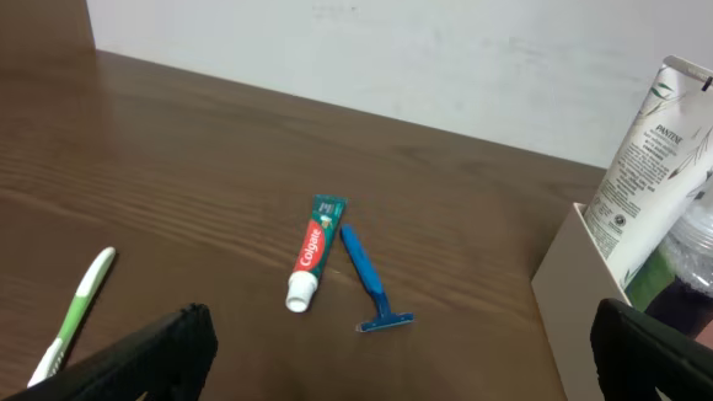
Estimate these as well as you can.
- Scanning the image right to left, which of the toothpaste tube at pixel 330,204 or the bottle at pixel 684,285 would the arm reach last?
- the toothpaste tube
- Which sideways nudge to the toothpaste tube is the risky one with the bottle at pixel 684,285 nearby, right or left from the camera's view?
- right
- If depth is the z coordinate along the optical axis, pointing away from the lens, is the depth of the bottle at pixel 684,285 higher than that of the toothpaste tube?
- no
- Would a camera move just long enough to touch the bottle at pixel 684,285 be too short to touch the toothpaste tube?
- yes
